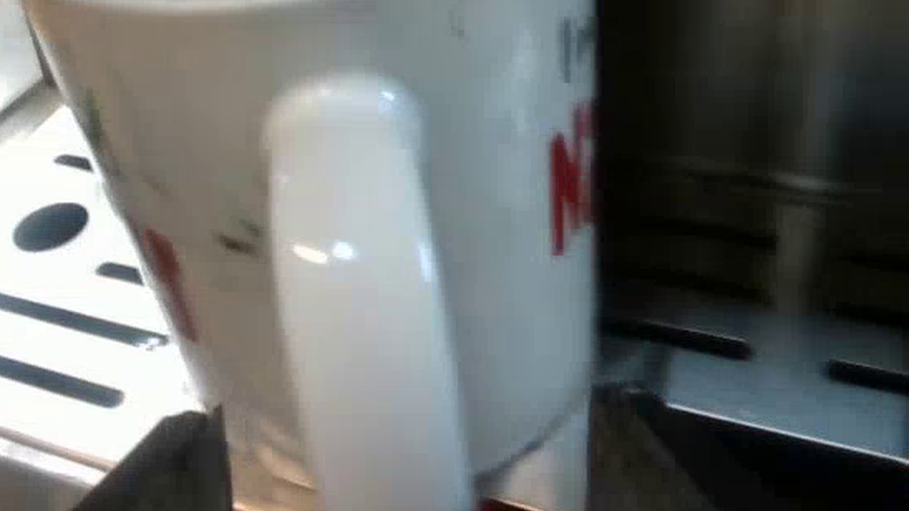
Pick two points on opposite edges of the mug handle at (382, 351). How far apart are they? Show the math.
Real span ≈ 1.7 cm
Edge pixels: (290, 365), (449, 342)
Span in pixels = √((449 − 290)² + (365 − 342)²) = 161 px
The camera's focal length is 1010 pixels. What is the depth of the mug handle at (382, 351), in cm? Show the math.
Depth = focal length × real span / span in pixels = 1010 × 1.7 / 161 = 10.7 cm
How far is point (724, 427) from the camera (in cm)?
17.9
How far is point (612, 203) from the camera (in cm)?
22.7
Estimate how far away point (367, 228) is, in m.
0.11
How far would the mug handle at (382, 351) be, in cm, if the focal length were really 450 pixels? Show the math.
Depth = focal length × real span / span in pixels = 450 × 1.7 / 161 = 4.8 cm
